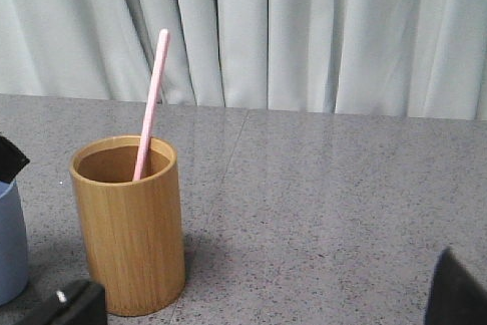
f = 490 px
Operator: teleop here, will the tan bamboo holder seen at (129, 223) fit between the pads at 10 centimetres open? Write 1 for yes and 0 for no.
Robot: 1
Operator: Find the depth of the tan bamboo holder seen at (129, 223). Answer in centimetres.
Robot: 36.8 centimetres
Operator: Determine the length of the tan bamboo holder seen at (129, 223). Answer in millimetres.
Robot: 149 millimetres
